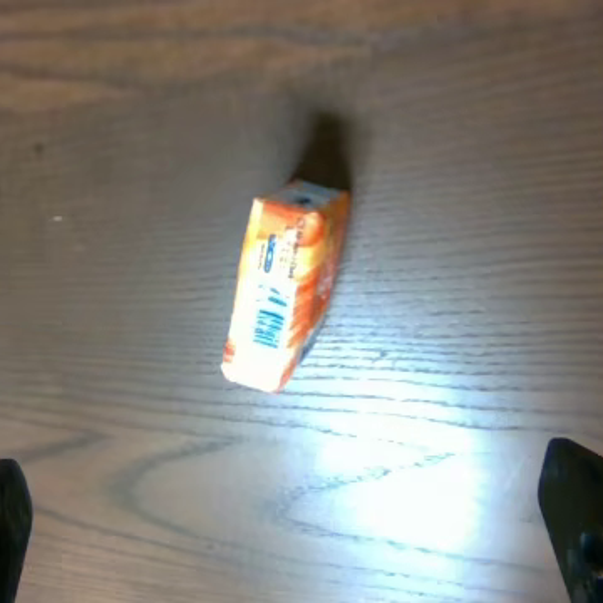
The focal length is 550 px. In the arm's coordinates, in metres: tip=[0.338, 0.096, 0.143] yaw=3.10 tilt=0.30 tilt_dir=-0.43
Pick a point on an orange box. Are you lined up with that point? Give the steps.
Orange box: pixel (297, 226)
Spot straight below the gripper: (371, 272)
Gap right in the image ≈ -0.021 m
Gap up in the image ≈ 0.028 m
Image right, in the arm's axes = (cos(yaw), sin(yaw)) = (cos(3.10), sin(3.10)) = (-0.999, 0.042)
Image up, in the arm's axes = (-sin(yaw), cos(yaw)) = (-0.042, -0.999)
Move = gap right × image right + gap up × image up = -0.021 × (-0.999, 0.042) + 0.028 × (-0.042, -0.999) = (0.020, -0.029) m
New position = tip + move = (0.338, 0.096) + (0.020, -0.029) = (0.358, 0.067) m
Length of the move = √(0.020² + (-0.029)²) = 0.035 m
Lined up (within 0.02 m)? 0.035 ≥ 0.02, so no
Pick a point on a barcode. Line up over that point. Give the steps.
Barcode: pixel (273, 304)
Spot straight below the gripper: (371, 272)
Gap right in the image ≈ -0.030 m
Gap up in the image ≈ 0.000 m
Image right, in the arm's axes = (cos(yaw), sin(yaw)) = (cos(3.10), sin(3.10)) = (-0.999, 0.042)
Image up, in the arm's axes = (-sin(yaw), cos(yaw)) = (-0.042, -0.999)
Move = gap right × image right + gap up × image up = -0.030 × (-0.999, 0.042) + 0.000 × (-0.042, -0.999) = (0.030, -0.001) m
New position = tip + move = (0.338, 0.096) + (0.030, -0.001) = (0.368, 0.095) m
Length of the move = √(0.030² + (-0.001)²) = 0.030 m
Lined up to begin with (within 0.02 m)? 0.030 ≥ 0.02, so no
